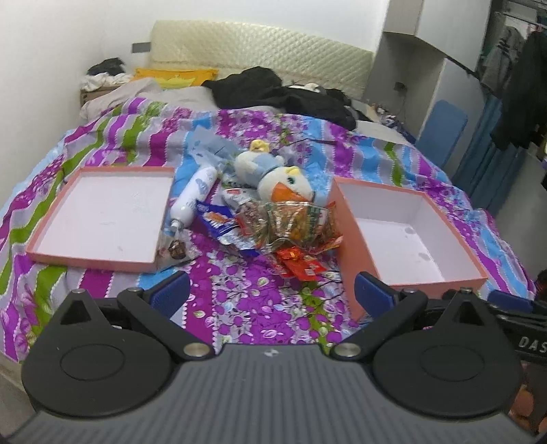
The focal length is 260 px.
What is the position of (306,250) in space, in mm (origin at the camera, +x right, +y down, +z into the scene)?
(73, 78, 554)

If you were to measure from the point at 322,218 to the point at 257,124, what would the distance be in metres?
0.44

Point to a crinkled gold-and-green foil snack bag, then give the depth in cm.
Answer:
(300,219), 55.0 cm

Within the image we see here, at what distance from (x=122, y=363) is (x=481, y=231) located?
110.7 centimetres

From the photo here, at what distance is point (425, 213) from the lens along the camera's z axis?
2.168 feet

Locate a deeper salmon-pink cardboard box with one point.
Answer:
(349, 246)

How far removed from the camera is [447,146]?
1575mm

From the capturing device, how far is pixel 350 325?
41.2 cm

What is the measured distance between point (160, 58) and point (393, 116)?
2.13 meters

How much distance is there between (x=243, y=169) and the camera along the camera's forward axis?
654mm

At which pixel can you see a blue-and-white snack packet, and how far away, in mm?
(219, 222), 537 mm

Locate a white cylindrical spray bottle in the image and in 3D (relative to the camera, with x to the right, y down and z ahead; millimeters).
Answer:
[193,196], at (-184, -42, 571)

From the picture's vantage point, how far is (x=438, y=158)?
1666 millimetres

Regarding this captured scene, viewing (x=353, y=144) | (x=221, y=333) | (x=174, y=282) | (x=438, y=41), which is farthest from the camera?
(x=438, y=41)

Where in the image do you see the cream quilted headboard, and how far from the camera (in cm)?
(256,44), 170.1 cm

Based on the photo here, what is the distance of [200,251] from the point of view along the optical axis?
51.1cm

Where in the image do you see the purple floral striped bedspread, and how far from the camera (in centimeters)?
(239,307), 42.5 centimeters

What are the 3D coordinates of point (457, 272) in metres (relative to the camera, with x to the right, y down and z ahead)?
(0.457, 0.142, 0.499)

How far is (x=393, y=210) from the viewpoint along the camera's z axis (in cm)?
69.7

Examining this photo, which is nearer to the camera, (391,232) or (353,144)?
(391,232)

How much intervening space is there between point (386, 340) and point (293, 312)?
0.39 metres

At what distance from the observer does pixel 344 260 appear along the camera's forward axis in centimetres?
50.6

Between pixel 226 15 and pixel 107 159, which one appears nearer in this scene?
pixel 107 159
